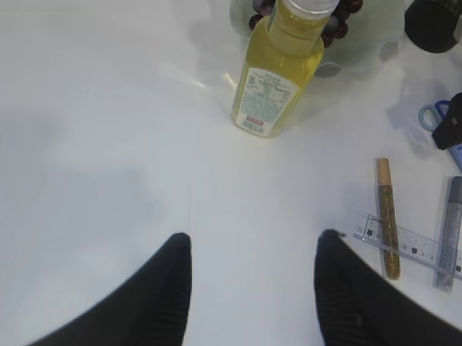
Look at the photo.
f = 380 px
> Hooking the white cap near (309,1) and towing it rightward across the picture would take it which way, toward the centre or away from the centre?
Away from the centre
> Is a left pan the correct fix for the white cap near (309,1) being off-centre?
No
